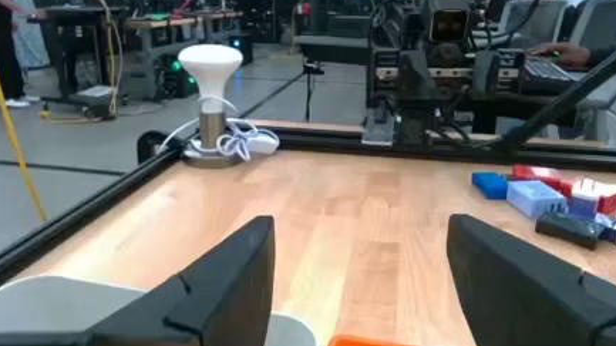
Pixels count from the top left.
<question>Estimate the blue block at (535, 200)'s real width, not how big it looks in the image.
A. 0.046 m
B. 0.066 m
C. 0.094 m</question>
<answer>B</answer>
